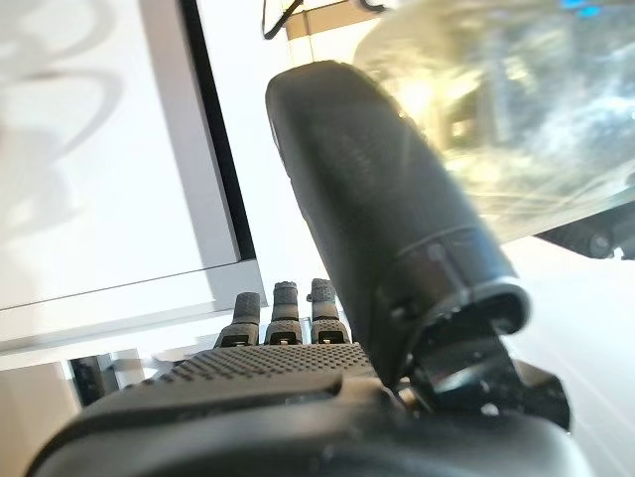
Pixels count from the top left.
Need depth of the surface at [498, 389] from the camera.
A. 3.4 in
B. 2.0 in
B

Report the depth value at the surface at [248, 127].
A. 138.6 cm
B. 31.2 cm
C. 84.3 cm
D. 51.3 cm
B

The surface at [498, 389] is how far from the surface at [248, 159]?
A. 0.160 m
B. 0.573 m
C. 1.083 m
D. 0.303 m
D

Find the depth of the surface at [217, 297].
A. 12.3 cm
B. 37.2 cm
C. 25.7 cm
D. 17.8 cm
B

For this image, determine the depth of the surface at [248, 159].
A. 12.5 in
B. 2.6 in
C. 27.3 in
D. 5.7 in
A

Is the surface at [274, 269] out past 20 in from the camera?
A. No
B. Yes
A

